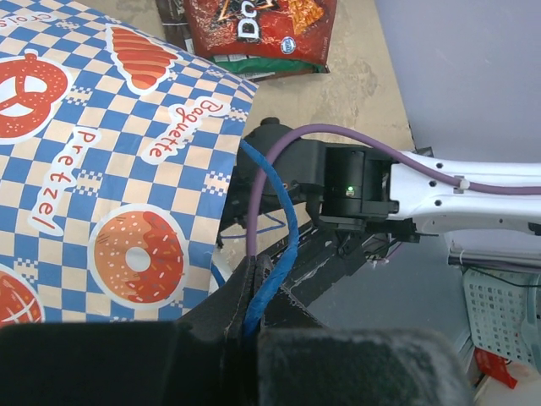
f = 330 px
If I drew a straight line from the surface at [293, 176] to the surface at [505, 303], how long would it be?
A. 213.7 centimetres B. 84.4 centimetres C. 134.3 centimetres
B
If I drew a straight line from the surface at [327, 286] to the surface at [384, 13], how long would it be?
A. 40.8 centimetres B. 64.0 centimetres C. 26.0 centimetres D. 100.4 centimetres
B
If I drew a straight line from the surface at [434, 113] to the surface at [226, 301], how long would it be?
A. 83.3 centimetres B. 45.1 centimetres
A
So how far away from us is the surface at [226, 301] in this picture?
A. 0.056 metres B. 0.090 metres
B
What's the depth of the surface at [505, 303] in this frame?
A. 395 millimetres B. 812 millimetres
B
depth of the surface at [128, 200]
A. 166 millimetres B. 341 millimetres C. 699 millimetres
A
